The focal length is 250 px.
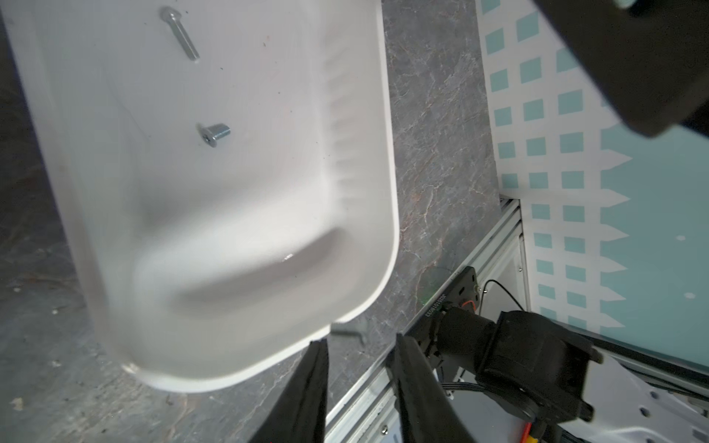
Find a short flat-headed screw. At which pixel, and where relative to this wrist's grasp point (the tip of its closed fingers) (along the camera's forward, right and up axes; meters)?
(213, 132), offset (0.064, -0.093, 0.100)

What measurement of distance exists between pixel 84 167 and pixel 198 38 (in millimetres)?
92

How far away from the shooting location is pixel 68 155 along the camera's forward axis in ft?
0.406

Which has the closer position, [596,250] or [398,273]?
[398,273]

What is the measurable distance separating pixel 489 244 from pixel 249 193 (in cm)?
40.1

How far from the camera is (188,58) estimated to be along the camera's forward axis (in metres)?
0.149

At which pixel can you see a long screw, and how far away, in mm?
(180, 34), 145 mm

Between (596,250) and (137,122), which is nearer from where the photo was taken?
(137,122)

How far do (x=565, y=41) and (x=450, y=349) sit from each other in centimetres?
30.5

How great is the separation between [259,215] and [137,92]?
0.092 metres

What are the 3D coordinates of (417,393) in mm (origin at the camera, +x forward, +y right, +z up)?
(67, 16, -45)

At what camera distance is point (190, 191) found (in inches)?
6.02

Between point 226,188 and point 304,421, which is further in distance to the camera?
point 226,188

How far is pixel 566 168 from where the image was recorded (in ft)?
1.361

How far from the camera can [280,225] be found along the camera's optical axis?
19.2 cm

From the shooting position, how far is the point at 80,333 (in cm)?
13.1

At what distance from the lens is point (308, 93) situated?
0.199 m

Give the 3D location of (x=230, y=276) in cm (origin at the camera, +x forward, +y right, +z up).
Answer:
(17.1, -8.8, -4.0)

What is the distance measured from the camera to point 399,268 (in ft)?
0.941
